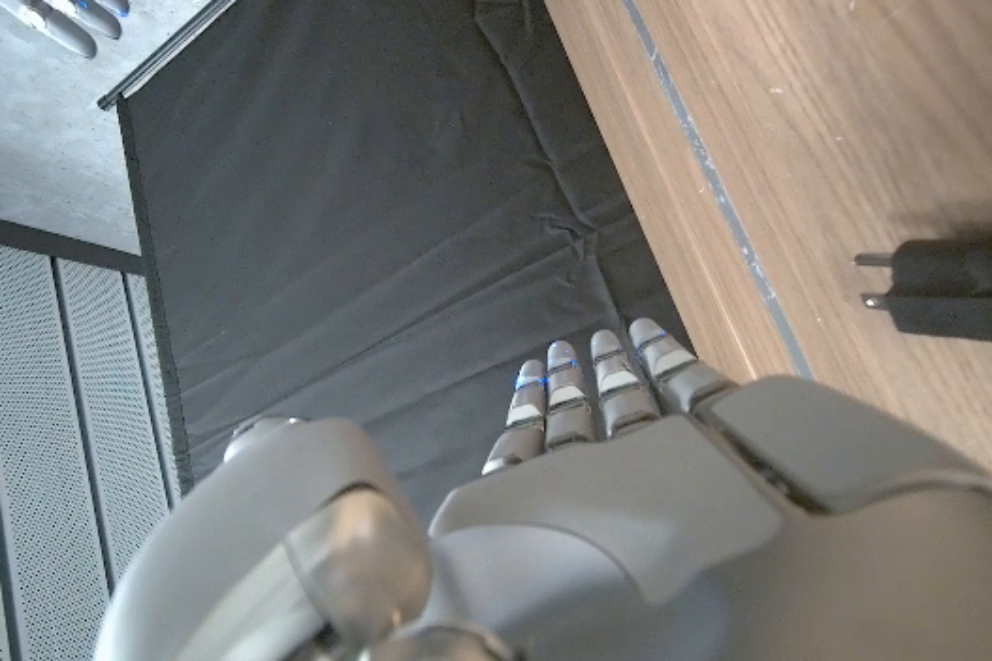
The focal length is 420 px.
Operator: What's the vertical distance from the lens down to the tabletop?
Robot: 12 cm
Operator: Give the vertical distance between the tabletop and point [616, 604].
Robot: 13 cm
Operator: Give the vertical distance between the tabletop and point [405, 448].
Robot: 42 cm
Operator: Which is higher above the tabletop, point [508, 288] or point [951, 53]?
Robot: point [508, 288]
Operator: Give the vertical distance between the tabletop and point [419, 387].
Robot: 37 cm
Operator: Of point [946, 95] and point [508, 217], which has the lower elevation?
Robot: point [946, 95]
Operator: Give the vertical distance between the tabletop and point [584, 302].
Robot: 10 cm
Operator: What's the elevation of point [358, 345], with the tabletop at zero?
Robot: 45 cm
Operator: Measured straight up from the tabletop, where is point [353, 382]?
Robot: 47 cm
